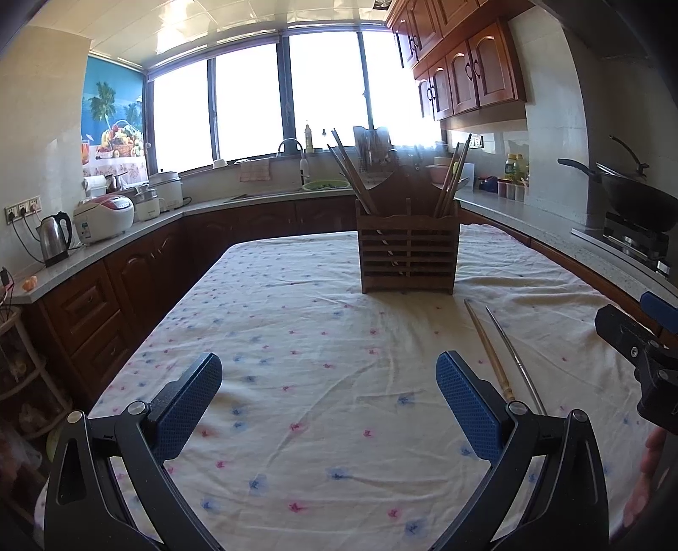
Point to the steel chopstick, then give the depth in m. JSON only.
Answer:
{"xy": [514, 355], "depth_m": 0.219}

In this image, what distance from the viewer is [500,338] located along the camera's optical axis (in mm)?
251

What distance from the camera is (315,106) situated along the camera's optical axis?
1806 mm

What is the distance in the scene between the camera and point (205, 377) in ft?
0.30

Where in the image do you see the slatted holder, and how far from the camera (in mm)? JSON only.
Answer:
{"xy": [408, 250], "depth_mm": 350}

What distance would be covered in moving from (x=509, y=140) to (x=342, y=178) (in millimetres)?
1212

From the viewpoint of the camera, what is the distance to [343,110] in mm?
1819

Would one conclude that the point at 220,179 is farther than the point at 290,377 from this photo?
Yes

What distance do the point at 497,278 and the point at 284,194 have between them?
50.22 inches

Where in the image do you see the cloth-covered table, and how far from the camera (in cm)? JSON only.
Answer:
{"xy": [275, 339], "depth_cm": 29.8}

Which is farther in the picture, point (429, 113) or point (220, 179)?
point (220, 179)

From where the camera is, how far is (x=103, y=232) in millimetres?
885

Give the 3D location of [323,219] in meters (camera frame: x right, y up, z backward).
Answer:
(-0.017, 0.328, -1.448)

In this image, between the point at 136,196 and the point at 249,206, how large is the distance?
0.79m

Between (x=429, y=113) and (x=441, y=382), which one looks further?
(x=429, y=113)

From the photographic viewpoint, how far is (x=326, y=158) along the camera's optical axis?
179.3 cm

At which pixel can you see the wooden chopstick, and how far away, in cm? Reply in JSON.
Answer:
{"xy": [488, 349], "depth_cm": 23.6}

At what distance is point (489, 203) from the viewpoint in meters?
0.82

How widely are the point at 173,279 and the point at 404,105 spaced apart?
2162 millimetres

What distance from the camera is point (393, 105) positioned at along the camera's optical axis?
70.60 inches

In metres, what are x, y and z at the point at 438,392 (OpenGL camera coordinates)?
(0.100, -0.101, -0.202)
